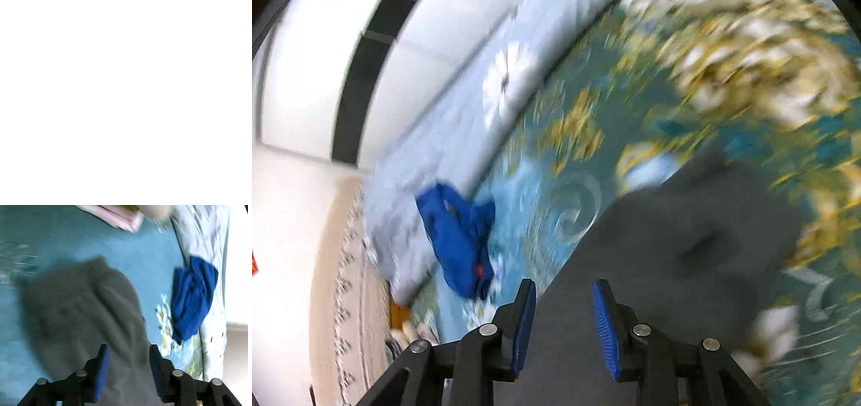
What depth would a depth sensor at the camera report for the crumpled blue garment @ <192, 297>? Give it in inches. 16.2
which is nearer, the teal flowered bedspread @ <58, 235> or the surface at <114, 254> teal flowered bedspread @ <58, 235>
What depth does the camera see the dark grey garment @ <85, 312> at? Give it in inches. 7.8
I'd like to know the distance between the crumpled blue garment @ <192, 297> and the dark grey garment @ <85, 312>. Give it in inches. 14.3
